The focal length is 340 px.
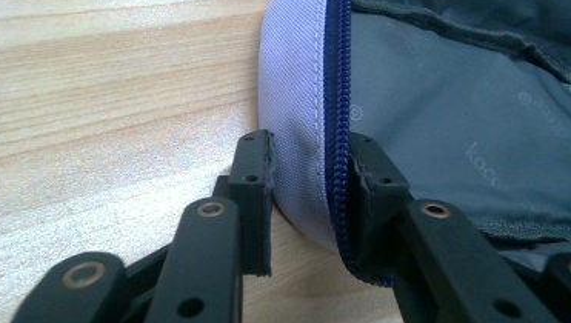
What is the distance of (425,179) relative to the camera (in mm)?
116

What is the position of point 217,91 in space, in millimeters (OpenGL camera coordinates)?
(-24, 25, -117)

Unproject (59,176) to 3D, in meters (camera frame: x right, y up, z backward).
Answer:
(-0.064, -0.004, -0.093)

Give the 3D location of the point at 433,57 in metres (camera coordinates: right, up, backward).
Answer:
(0.064, 0.045, -0.144)

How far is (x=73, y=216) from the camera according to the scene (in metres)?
0.090

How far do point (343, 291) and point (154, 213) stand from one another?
0.209 ft

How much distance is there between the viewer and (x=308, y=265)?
106 mm

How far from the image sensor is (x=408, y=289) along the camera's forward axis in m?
0.071

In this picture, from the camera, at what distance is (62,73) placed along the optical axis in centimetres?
10.3

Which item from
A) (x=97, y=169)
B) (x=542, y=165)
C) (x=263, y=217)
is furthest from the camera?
(x=542, y=165)

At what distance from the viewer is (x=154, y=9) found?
12.1cm

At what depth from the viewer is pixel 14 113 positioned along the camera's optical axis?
0.095m

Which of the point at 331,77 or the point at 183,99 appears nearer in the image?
the point at 331,77

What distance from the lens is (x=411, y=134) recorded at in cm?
12.2

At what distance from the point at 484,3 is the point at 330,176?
5.32 inches

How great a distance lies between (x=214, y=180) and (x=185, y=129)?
0.064ft

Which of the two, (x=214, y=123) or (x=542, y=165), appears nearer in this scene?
(x=214, y=123)

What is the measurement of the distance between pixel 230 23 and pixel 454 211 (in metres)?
0.103

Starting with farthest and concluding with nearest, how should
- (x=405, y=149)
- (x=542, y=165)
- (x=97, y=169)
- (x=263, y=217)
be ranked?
(x=542, y=165), (x=405, y=149), (x=97, y=169), (x=263, y=217)

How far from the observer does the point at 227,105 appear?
0.382 ft

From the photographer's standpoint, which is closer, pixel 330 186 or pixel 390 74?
pixel 330 186

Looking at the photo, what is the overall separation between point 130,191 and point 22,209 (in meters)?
0.027
